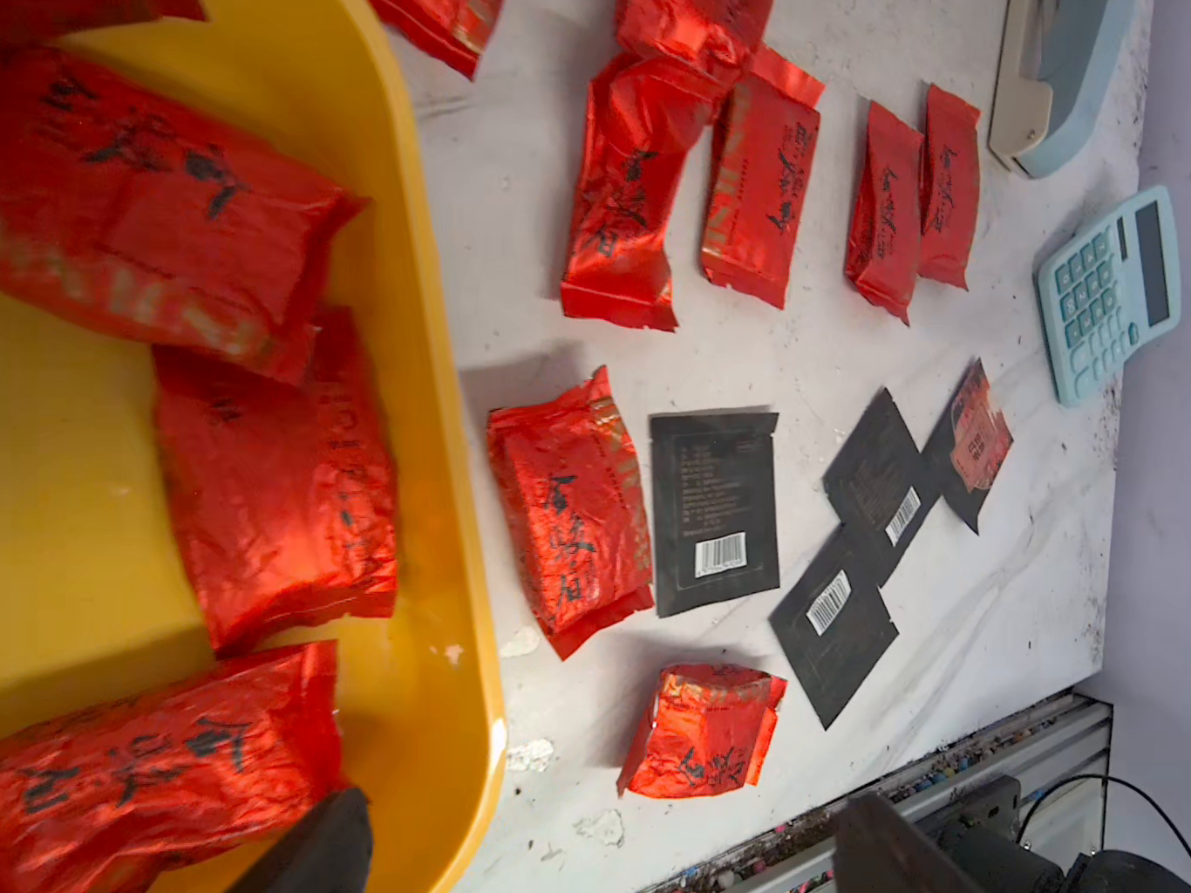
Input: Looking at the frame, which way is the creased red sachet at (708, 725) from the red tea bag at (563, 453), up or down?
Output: down
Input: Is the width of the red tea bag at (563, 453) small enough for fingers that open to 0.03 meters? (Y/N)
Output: N
